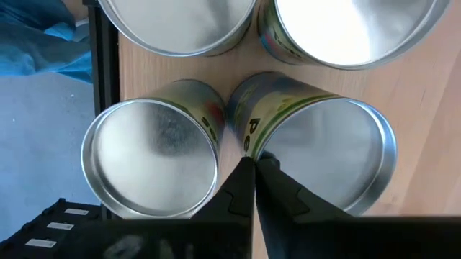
The forward offset of the grey-topped can at <180, 28> from the gripper's fingertips along the gripper's pointing direction is 0.5 in.
The horizontal offset in the image from the tool tip to the grey-topped can at <180, 28> is 1.3 in left.
